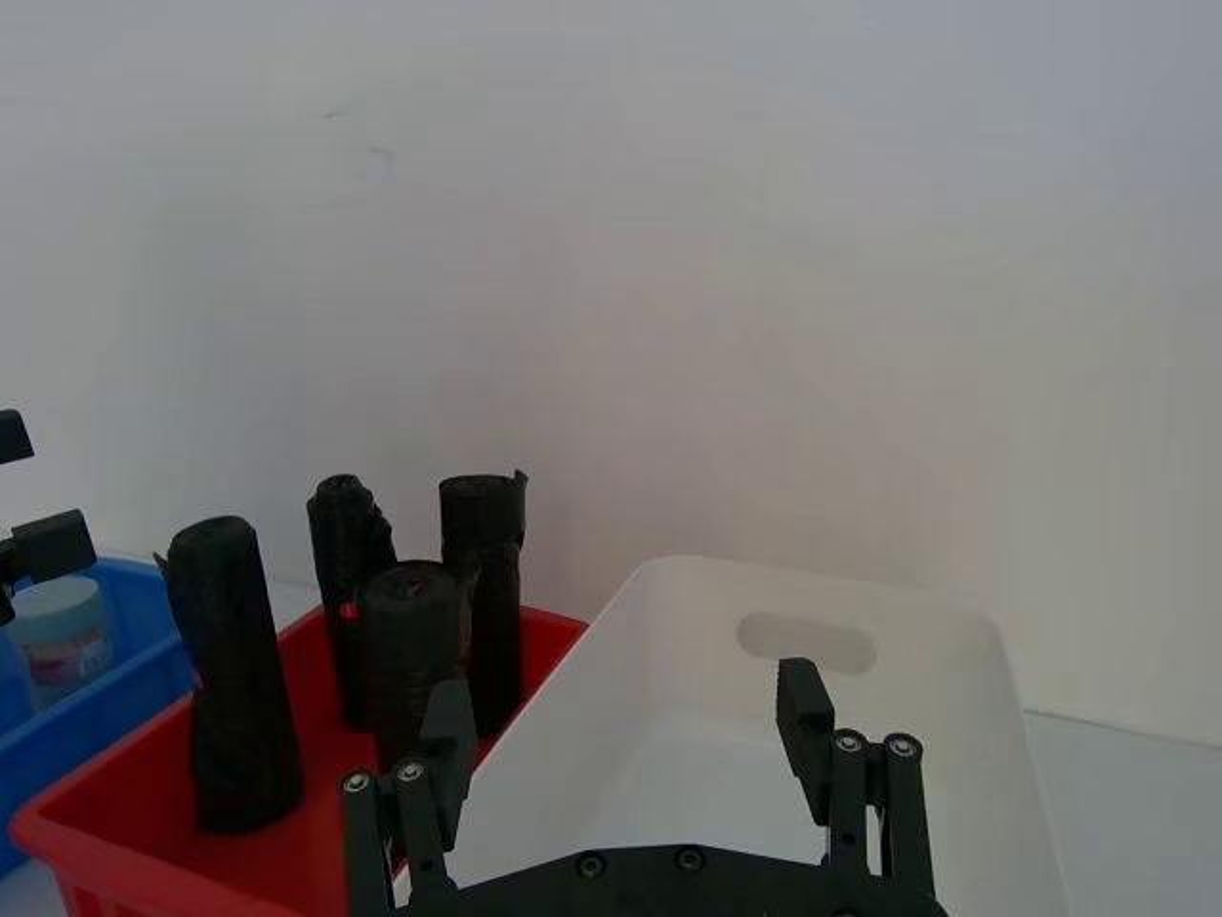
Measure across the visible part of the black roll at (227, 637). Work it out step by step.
Actual size ≈ 16.0 cm
Opposite edges: (212, 520), (253, 827)
Size in the image = √((253 − 212)² + (827 − 520)²) = 310 px
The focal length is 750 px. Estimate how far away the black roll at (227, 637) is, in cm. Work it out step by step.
Depth = focal length × actual size / size in the image = 750 × 16.0 / 310 = 38.7 cm
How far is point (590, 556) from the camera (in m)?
0.562
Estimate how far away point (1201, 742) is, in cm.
47.1
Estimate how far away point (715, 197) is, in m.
0.453
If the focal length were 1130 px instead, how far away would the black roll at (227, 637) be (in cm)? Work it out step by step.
Depth = focal length × actual size / size in the image = 1130 × 16.0 / 310 = 58.3 cm
